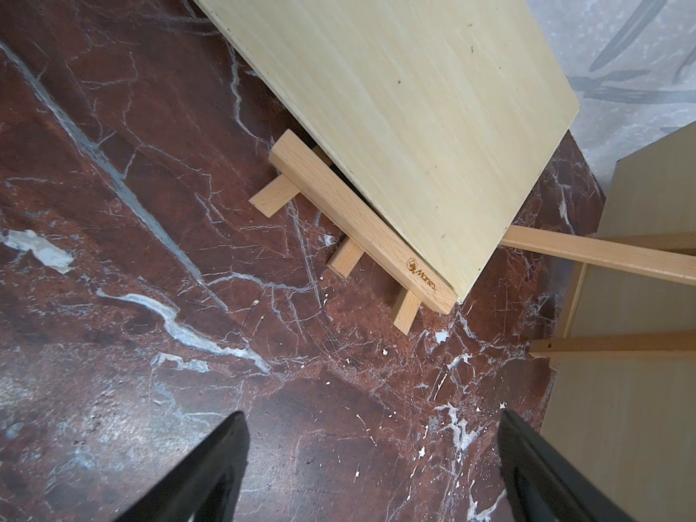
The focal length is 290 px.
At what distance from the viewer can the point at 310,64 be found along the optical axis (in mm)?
223

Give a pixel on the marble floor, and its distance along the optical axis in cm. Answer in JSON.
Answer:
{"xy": [138, 316], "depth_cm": 21.2}

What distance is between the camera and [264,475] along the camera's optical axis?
25.4cm

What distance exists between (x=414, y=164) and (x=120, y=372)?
264mm

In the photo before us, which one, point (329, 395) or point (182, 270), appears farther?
point (329, 395)

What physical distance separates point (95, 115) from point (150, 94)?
0.034 meters

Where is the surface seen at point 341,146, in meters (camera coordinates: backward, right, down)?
(-0.230, -0.004, -0.084)

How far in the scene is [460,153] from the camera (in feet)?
0.909

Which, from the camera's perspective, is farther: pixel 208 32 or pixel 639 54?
pixel 639 54

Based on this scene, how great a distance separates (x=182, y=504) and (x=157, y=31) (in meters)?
0.259

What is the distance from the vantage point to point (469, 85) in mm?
279

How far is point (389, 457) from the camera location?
0.309 m

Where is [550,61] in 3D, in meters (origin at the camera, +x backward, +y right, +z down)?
(-0.322, 0.239, -0.219)

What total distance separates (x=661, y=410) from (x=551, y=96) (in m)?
0.329

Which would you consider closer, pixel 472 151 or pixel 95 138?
pixel 95 138

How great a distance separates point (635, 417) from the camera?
0.891ft

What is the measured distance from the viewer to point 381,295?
11.68 inches

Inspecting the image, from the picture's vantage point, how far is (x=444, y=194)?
0.268 metres
